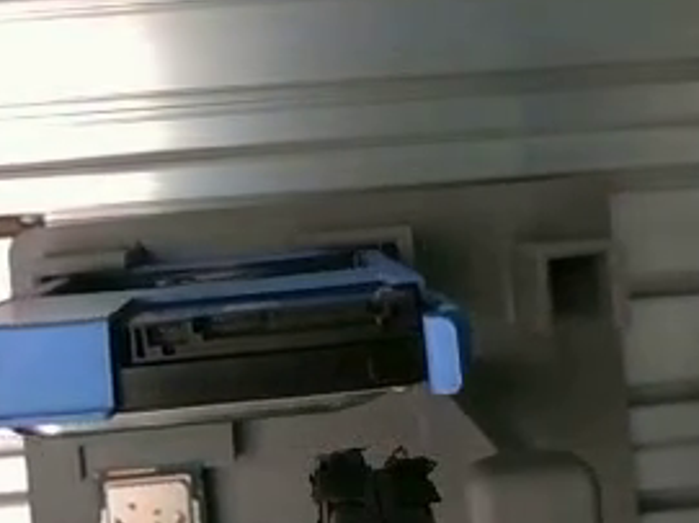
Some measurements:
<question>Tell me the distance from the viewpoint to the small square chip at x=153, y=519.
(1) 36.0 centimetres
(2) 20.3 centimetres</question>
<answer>1</answer>
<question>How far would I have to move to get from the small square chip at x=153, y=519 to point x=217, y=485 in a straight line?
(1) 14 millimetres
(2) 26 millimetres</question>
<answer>2</answer>
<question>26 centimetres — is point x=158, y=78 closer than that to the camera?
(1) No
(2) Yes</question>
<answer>1</answer>
